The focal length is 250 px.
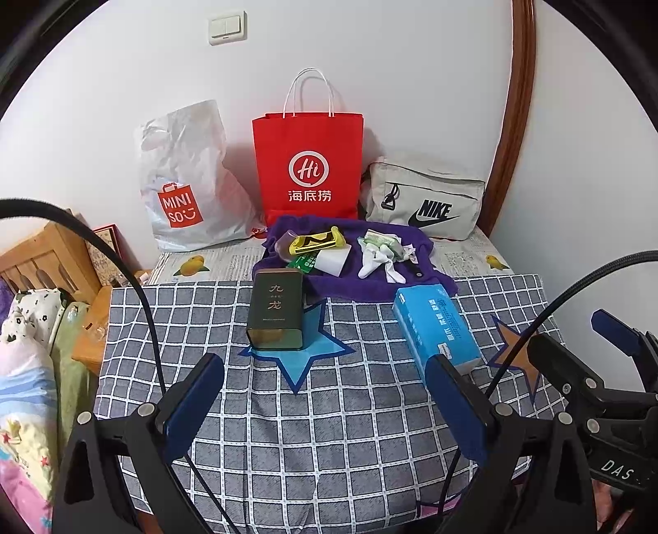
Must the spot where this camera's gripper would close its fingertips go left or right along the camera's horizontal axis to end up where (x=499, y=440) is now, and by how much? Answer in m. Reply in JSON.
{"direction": "right", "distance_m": 0.052}

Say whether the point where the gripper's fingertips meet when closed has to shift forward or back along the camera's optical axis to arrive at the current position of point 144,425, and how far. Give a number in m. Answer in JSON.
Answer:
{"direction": "back", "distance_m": 0.075}

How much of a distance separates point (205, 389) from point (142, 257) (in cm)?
88.5

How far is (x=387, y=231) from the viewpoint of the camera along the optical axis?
1.879 feet

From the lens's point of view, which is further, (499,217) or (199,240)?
(499,217)

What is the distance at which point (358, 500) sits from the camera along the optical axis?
219mm

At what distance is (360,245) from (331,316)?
0.209 meters

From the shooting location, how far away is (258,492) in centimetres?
22.3

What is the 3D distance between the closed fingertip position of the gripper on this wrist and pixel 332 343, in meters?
0.262

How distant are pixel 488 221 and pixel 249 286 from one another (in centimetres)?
80.5

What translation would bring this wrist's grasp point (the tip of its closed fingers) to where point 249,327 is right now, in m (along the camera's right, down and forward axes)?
(-0.104, 0.023, 0.203)

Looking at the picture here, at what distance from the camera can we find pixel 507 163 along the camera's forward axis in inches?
22.76

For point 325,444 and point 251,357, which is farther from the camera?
point 251,357

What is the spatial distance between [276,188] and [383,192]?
246mm

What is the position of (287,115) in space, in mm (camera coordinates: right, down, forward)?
(-88, -402, 493)

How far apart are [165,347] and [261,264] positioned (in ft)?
0.756

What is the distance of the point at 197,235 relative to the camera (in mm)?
491

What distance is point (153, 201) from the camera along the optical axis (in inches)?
16.68

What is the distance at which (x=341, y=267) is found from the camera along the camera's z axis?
457mm

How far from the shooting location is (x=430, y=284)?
43.4cm

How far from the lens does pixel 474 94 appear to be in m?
0.463

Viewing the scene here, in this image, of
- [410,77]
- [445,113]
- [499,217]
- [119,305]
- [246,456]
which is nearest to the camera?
[246,456]

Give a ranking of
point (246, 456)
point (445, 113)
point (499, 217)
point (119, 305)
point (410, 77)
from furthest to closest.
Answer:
point (499, 217), point (445, 113), point (410, 77), point (119, 305), point (246, 456)

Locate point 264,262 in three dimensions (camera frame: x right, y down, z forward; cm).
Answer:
(-11.0, -4.2, 45.1)

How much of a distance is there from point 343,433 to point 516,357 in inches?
13.27

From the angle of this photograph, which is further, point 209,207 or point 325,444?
point 209,207

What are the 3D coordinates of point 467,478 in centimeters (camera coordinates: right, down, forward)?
(19.0, 25.8, 22.1)
